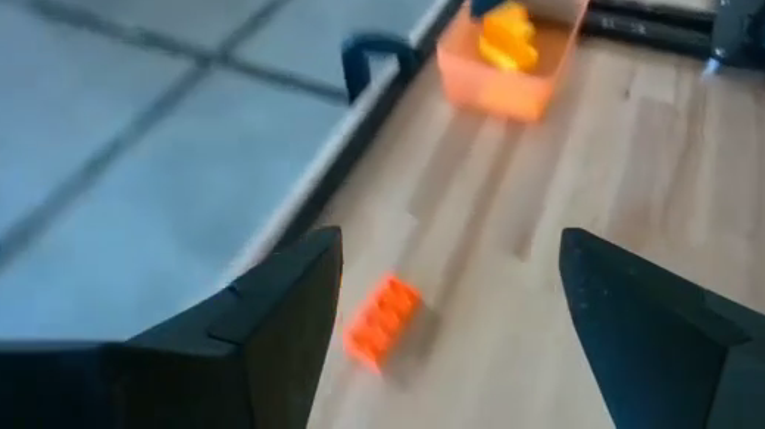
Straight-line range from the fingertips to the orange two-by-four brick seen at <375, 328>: 0.27m.
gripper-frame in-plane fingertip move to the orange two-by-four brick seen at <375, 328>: Left 0.04m and down 0.18m.
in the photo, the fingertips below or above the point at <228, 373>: Above.
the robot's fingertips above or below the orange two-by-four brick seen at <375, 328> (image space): Above.
